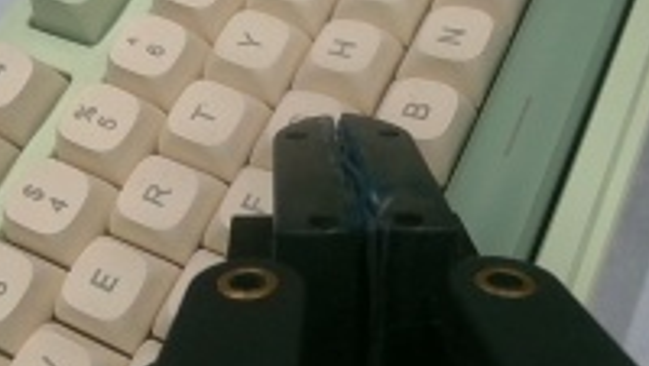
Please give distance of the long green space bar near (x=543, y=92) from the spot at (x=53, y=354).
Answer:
10 centimetres
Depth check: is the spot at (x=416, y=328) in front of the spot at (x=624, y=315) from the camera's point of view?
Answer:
yes
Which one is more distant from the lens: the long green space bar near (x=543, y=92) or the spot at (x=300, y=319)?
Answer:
the long green space bar near (x=543, y=92)
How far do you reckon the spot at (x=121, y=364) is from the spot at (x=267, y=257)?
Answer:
5 centimetres
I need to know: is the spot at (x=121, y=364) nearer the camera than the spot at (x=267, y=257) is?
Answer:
no
